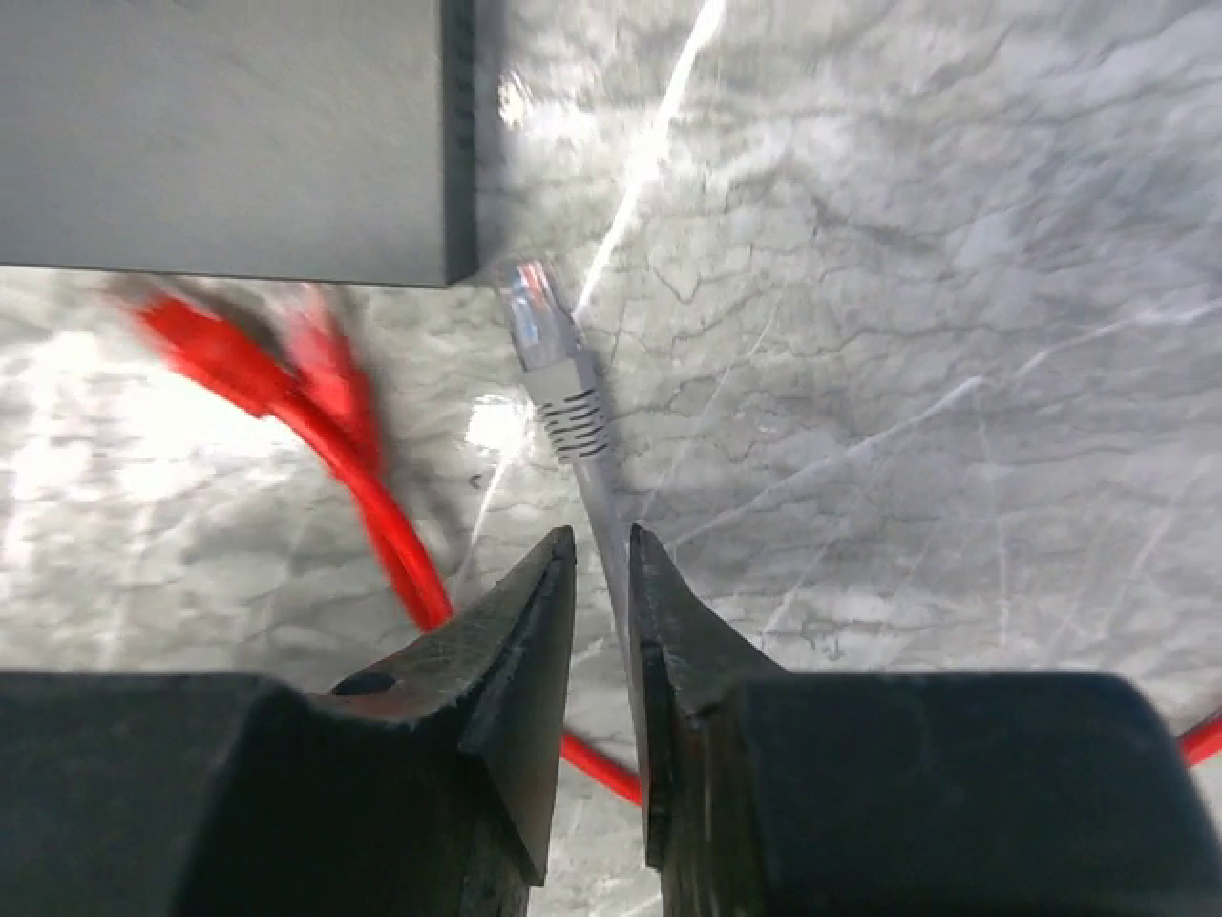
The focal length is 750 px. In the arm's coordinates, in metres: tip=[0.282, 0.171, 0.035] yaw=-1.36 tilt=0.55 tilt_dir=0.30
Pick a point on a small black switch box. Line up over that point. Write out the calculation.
Small black switch box: at (230, 134)
Spot straight below the gripper: (608, 505)
Offset right in the picture: about -0.062 m
Offset up in the picture: about 0.077 m
Picture right, in the arm's axes = (cos(yaw), sin(yaw)) = (cos(-1.36), sin(-1.36)) = (0.209, -0.978)
Picture up, in the arm's axes = (-sin(yaw), cos(yaw)) = (0.978, 0.209)
Move = offset right * picture right + offset up * picture up = -0.062 * (0.209, -0.978) + 0.077 * (0.978, 0.209) = (0.062, 0.077) m
Goal = tip + move = (0.282, 0.171) + (0.062, 0.077) = (0.344, 0.248) m
Distance to move = sqrt(0.062^2 + 0.077^2) = 0.099 m
Lined up already (within 0.02 m)? 0.099 >= 0.02, so no
